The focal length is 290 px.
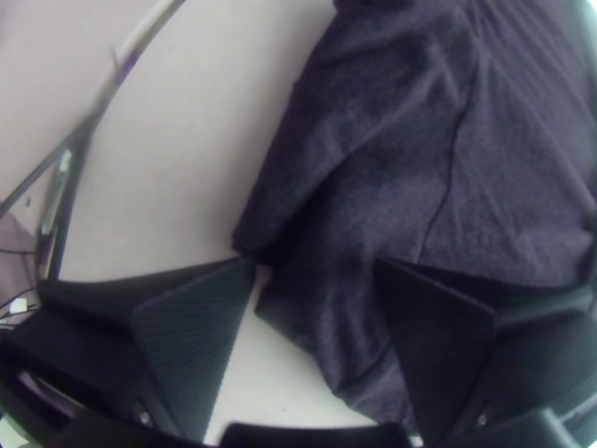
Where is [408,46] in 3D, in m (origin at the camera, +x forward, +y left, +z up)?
(0.107, -0.051, 0.082)

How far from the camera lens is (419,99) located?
4.49 inches

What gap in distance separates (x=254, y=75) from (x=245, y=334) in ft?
0.42

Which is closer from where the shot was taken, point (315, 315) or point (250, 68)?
point (315, 315)

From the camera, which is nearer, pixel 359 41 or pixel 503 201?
pixel 359 41

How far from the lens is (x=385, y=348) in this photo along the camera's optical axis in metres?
0.11

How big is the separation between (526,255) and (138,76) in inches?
10.22

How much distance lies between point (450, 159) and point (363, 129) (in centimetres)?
5.9

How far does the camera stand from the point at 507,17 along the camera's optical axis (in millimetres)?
152

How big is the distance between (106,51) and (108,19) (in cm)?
3.3

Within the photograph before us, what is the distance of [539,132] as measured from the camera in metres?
0.13

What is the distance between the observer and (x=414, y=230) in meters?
0.13

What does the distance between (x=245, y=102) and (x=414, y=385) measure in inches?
5.46

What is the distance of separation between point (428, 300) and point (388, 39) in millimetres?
112

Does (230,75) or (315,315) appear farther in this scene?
(230,75)

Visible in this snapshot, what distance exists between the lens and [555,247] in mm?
147

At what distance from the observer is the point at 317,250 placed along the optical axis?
0.355ft

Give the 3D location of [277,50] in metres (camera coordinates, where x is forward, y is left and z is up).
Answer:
(0.131, 0.013, 0.092)

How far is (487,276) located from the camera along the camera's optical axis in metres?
0.14

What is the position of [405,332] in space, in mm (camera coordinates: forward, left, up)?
(82, -33, -35)

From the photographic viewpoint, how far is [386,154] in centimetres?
12.4
